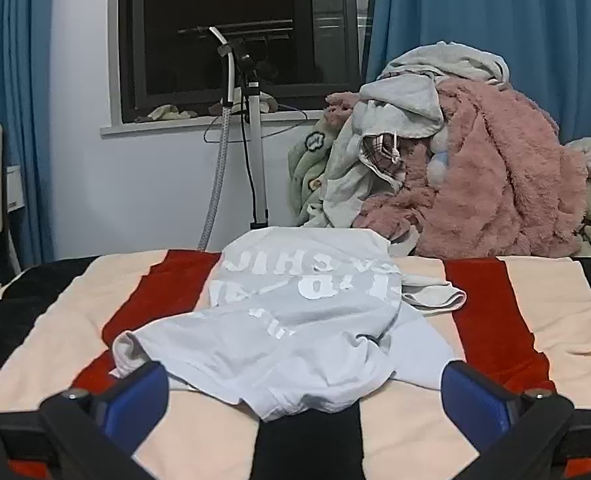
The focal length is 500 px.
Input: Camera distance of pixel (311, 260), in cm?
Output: 62 centimetres
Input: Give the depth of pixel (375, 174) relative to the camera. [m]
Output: 1.30 metres
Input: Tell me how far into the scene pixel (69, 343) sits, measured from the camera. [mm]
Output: 485 millimetres
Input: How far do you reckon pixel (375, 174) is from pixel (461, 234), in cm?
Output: 30 centimetres
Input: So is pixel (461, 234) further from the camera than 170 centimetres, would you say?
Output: no
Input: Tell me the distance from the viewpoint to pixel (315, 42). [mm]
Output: 1819 millimetres
